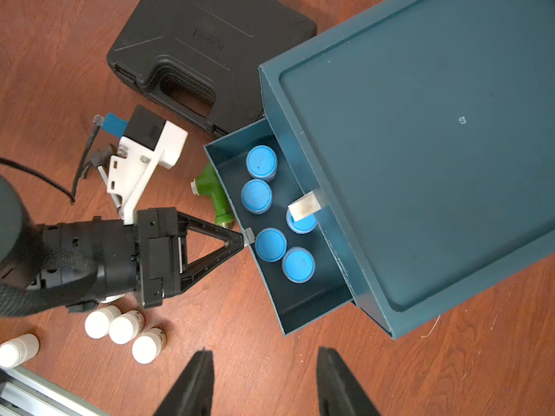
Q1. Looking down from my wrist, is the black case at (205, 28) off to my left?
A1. Yes

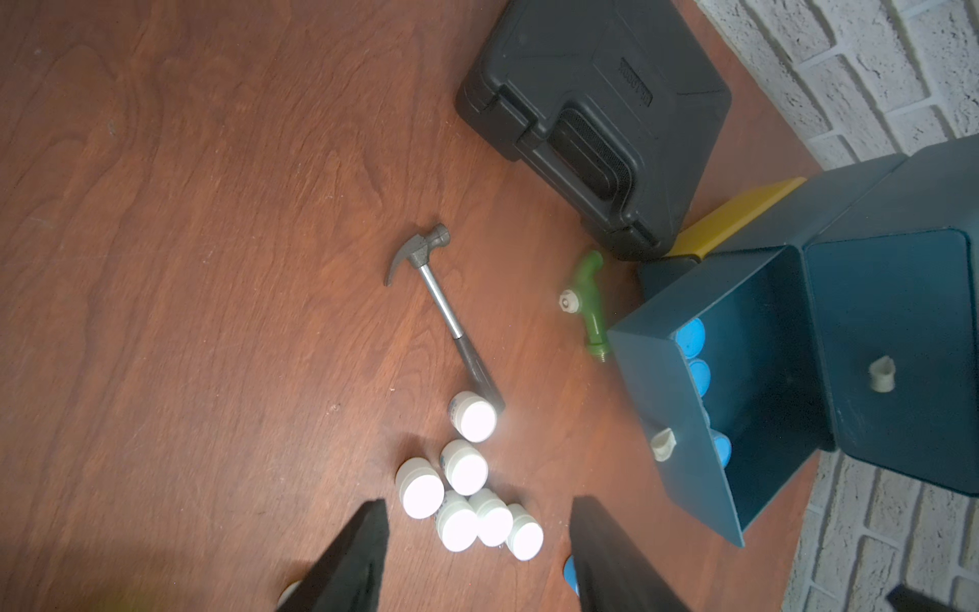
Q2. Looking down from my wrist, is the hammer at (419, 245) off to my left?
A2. Yes

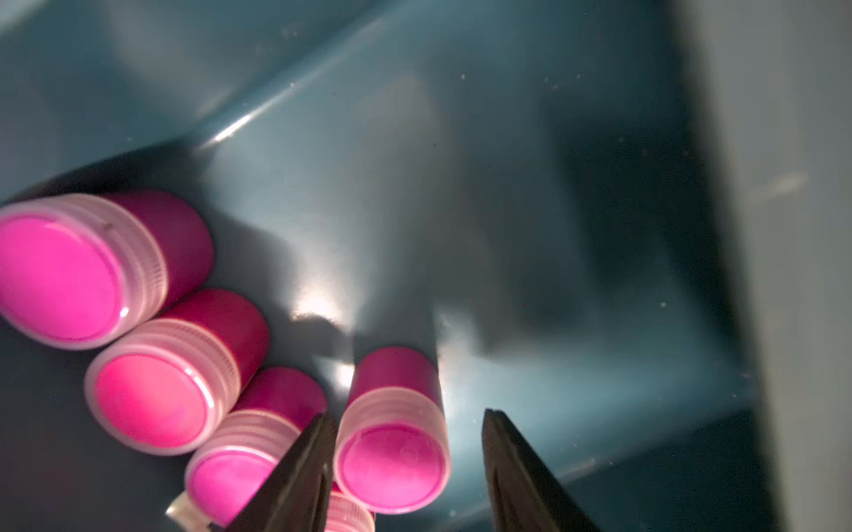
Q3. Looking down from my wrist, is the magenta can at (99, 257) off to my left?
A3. Yes

